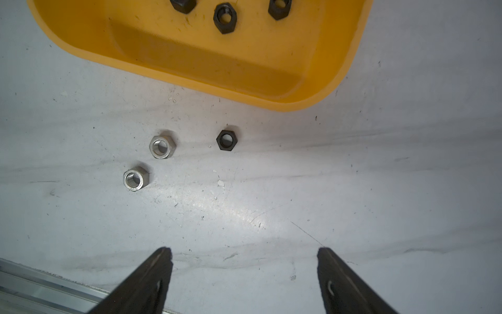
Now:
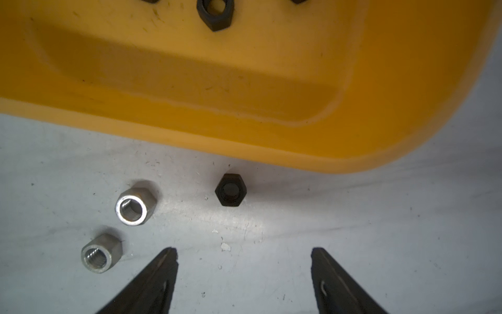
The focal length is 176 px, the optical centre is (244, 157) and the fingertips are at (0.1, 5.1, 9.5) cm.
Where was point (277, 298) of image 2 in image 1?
[254, 226]
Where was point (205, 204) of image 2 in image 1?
[208, 151]
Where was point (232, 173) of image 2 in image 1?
[228, 130]
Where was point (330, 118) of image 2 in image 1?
[294, 95]
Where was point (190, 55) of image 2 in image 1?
[207, 48]
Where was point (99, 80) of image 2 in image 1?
[146, 59]
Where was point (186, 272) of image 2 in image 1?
[192, 200]
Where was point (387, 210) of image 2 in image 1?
[334, 165]
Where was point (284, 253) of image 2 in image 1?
[261, 191]
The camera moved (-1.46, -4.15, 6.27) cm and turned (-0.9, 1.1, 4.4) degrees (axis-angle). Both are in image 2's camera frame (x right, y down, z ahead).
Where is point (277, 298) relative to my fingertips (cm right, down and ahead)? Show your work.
Match in image 1: (254, 226)
Lens distortion: small
Without the rotation = (254, 226) rotated by (0.9, -1.1, -4.4) degrees = (256, 222)
Disparity in y = 222 - 298 = -76 px
Pixels from centre = 222 - 157 = 65 px
Depth = (focal length × move down - pixels from centre × move ahead) / disparity = (176 × (-4.15) - 65 × 6.27) / (-76) = (-730.4 - 407.55) / (-76) = -1137.95 / (-76) = 15.0 cm
Right of the camera ≈ 2.8 cm
Down from the camera ≈ 11.3 cm
Offset = (right, down, depth) - fingertips = (2.8, 11.3, 15.0) - (0.1, 5.1, 9.5) = (2.7, 6.2, 5.5) cm
Between the fingers? no
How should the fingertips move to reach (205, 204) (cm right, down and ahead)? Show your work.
Match in image 1: (208, 151)
Lens distortion: small
Without the rotation = (208, 151) rotated by (0.9, -1.1, -4.4) degrees = (204, 151)
Disparity in y = 151 - 204 = -53 px
Pixels from centre = 151 - 157 = -6 px
Depth = (focal length × move down - pixels from centre × move ahead) / disparity = (176 × (-4.15) - (-6) × 6.27) / (-53) = (-730.4 - (-37.62)) / (-53) = -692.78 / (-53) = 13.1 cm
Right of the camera ≈ -2.9 cm
Down from the camera ≈ 3.3 cm
Offset = (right, down, depth) - fingertips = (-2.9, 3.3, 13.1) - (0.1, 5.1, 9.5) = (-3.0, -1.8, 3.6) cm
Between the fingers? no
